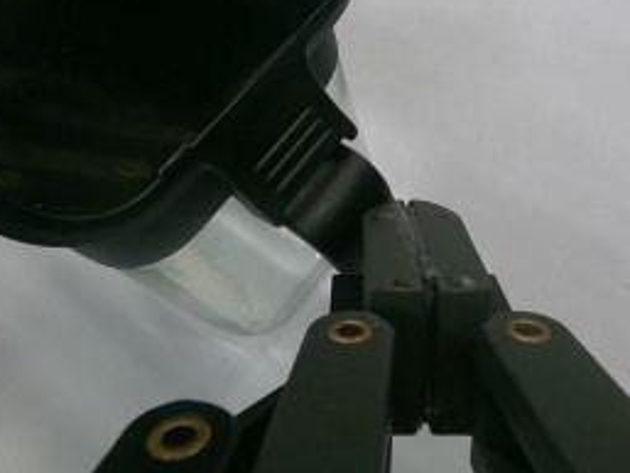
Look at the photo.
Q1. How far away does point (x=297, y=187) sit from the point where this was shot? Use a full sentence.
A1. From the viewpoint of this photo, point (x=297, y=187) is 9.0 centimetres away.

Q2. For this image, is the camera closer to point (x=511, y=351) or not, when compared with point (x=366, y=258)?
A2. yes

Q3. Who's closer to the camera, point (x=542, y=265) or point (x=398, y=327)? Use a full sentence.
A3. Between point (x=398, y=327) and point (x=542, y=265), the nearer to the camera turns out to be point (x=398, y=327).

